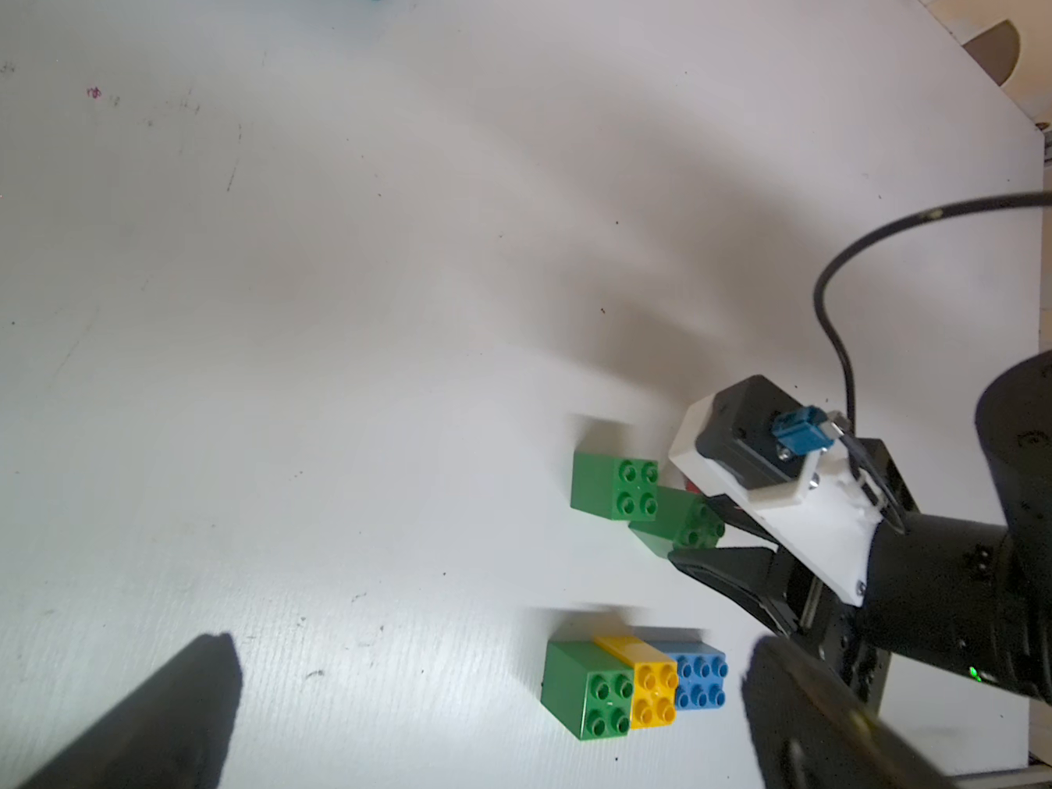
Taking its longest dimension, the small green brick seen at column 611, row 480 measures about 4.6 cm.
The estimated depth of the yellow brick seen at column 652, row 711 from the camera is 27.9 cm.
